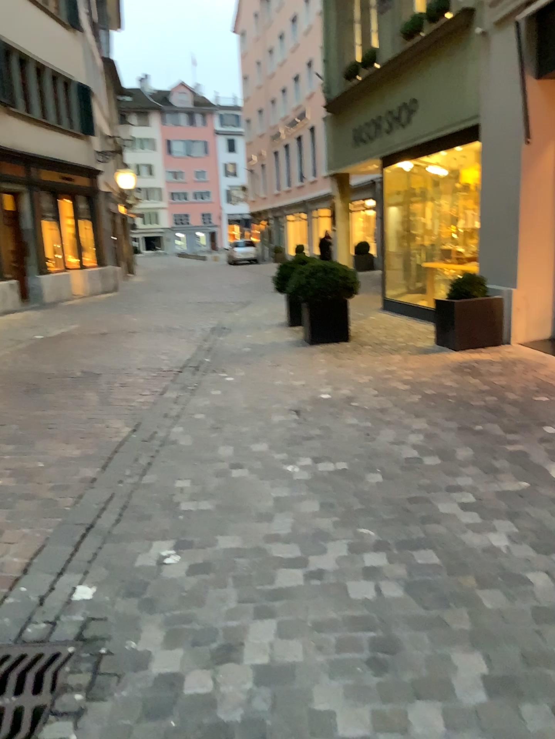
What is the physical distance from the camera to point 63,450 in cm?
386

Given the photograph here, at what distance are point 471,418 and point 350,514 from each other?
1.60m

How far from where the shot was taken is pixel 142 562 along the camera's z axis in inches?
98.3

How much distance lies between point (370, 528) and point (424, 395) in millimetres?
2184

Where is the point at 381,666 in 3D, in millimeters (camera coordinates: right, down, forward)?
(310, 899, 1803)

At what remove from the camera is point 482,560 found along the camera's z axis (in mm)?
2348

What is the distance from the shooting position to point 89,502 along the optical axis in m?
3.12

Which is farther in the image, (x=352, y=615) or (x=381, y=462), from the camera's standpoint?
(x=381, y=462)

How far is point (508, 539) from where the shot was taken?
2.49 meters

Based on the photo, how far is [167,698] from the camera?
1749 millimetres

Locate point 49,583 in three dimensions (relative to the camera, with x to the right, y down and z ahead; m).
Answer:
(-0.89, 0.87, 2.40)

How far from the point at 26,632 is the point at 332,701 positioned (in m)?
1.10

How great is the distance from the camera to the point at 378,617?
204 centimetres

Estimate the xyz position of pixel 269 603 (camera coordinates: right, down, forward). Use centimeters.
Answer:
(-3, 85, 216)

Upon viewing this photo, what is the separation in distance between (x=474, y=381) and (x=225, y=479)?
251cm

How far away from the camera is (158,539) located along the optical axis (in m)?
2.68

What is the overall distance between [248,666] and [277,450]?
1.91 m

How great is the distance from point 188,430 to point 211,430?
165 mm

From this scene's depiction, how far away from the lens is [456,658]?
5.96 feet
